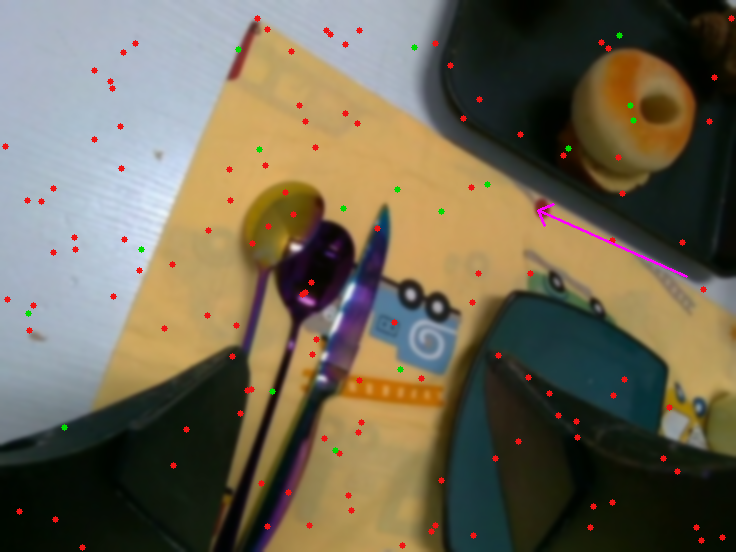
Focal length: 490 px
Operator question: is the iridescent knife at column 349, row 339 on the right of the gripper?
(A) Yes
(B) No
B
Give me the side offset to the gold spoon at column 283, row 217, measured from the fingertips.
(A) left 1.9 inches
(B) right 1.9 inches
A
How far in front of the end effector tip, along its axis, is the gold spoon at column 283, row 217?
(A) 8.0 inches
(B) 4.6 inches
B
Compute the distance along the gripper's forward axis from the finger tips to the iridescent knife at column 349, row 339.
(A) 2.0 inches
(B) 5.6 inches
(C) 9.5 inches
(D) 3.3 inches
D
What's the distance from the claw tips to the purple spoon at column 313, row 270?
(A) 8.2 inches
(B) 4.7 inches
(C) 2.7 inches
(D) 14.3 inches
B
